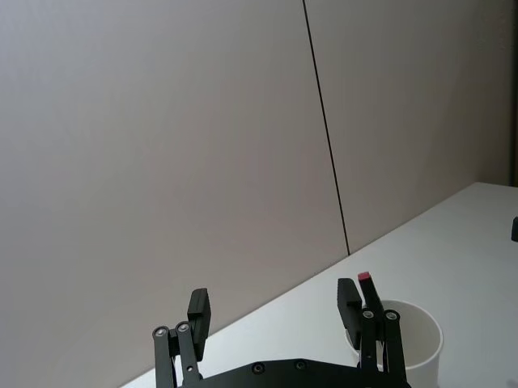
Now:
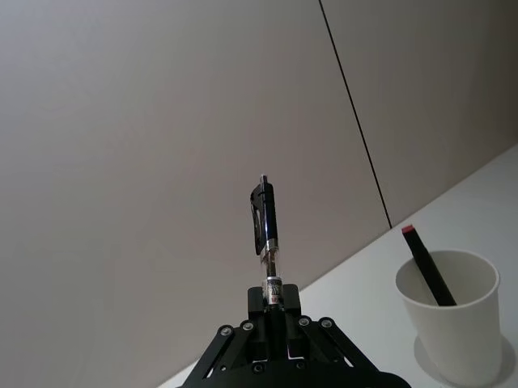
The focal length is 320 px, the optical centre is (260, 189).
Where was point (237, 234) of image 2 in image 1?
[194, 250]
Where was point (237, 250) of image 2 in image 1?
[192, 267]
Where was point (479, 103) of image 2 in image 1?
[445, 142]
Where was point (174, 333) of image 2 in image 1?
[114, 349]
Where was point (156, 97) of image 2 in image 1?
[122, 100]
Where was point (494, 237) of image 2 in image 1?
[442, 278]
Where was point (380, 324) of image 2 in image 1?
[326, 358]
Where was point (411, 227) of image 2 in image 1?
[367, 275]
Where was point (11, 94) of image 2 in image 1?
out of view
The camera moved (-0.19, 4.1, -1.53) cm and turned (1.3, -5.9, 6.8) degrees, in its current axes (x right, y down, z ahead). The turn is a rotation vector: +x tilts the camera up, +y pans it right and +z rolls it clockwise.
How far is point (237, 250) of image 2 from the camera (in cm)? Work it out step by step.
In image 1: (192, 267)
Lens distortion: small
Corrected for the turn = (192, 267) rotated by (-1.3, 5.9, -6.8) degrees = (235, 279)
Disparity in y = 279 - 250 = 29 px
Pixels from centre = 279 - 189 = 90 px
Depth = (focal length * move down - pixels from centre * move ahead) / disparity = (320 * 4.1 - 90 * (-1.53)) / 29 = (1312 - (-137.7)) / 29 = 1449.7 / 29 = 50.0 cm
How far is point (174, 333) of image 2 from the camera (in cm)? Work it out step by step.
In image 1: (114, 349)
Lens distortion: small
Corrected for the turn = (114, 349) rotated by (-1.3, 5.9, -6.8) degrees = (170, 366)
Disparity in y = 366 - 333 = 33 px
Pixels from centre = 366 - 189 = 177 px
Depth = (focal length * move down - pixels from centre * move ahead) / disparity = (320 * 4.1 - 177 * (-1.53)) / 33 = (1312 - (-270.81)) / 33 = 1582.81 / 33 = 48.0 cm
